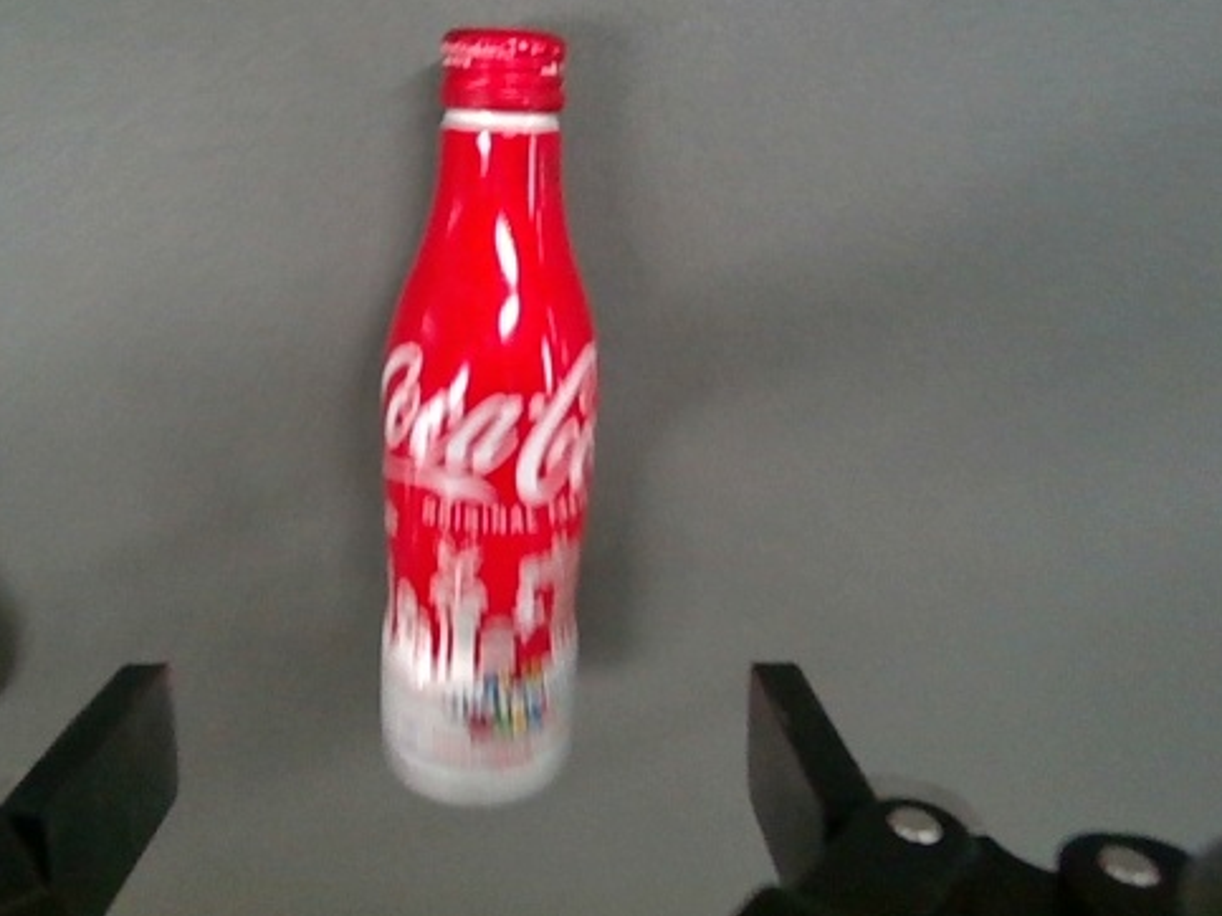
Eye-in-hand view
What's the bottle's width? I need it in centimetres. 4.9 cm
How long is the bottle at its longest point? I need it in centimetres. 18.4 cm
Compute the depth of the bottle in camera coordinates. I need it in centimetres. 21.2 cm
